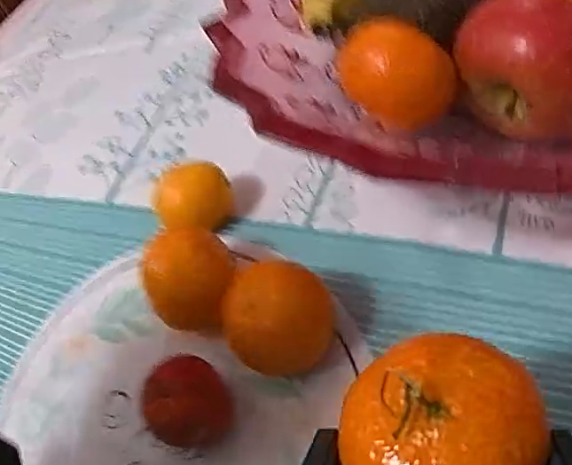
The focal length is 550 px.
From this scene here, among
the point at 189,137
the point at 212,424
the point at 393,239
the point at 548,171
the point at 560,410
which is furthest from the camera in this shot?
the point at 189,137

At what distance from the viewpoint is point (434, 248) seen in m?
0.202

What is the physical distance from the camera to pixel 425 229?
209 mm

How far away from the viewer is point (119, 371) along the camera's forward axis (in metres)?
0.225

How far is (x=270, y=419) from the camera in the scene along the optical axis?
0.615 ft

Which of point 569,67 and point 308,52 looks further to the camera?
point 308,52

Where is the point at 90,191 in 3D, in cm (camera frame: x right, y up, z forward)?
(-11.7, 2.6, 30.8)

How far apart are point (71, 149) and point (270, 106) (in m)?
0.222

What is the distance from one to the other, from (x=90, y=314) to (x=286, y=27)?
16.2cm

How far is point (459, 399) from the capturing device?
96 millimetres

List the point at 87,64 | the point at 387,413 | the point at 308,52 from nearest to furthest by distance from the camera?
the point at 387,413
the point at 308,52
the point at 87,64

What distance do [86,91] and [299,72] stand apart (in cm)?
22.7

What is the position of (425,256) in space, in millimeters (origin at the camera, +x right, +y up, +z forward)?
(53, -9, 202)

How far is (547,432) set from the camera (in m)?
0.098

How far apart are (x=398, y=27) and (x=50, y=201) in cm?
23.5

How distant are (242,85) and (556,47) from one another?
0.360 ft

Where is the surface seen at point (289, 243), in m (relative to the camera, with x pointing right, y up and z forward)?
(0.001, -0.005, 0.229)

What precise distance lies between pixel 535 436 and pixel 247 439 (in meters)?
0.117

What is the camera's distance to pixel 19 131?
399 mm

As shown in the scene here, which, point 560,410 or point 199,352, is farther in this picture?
point 199,352

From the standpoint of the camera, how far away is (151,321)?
234 millimetres

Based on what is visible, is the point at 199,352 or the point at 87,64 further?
the point at 87,64

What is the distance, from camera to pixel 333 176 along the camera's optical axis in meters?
0.243
